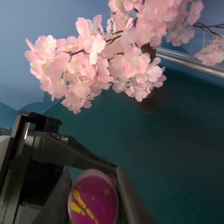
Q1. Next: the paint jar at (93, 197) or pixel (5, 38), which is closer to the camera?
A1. the paint jar at (93, 197)

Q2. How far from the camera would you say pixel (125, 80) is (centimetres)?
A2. 24.8 cm

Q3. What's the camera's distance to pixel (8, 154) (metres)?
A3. 0.096 m

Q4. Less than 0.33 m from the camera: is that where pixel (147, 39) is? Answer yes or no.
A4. yes

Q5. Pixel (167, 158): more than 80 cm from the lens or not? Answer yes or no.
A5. no

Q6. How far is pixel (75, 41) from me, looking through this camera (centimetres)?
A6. 19.3 cm

